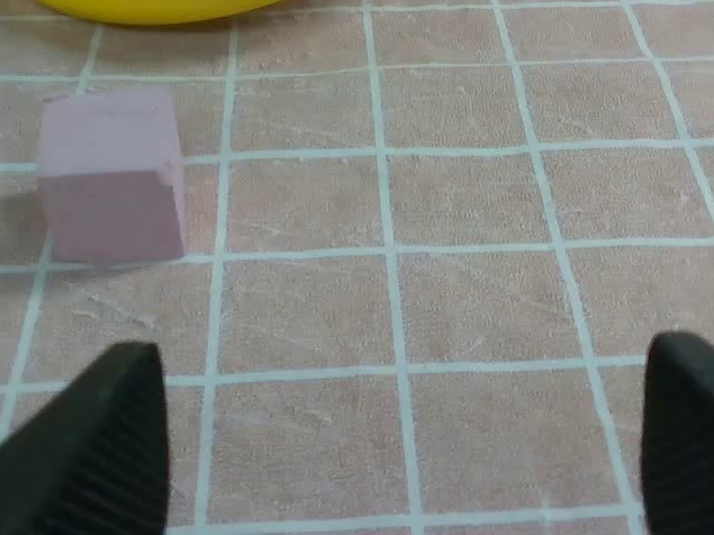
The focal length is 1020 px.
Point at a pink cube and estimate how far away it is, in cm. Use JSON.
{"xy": [111, 162], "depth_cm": 26.1}
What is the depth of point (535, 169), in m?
0.308
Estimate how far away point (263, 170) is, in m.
0.307
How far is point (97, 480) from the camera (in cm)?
9.3
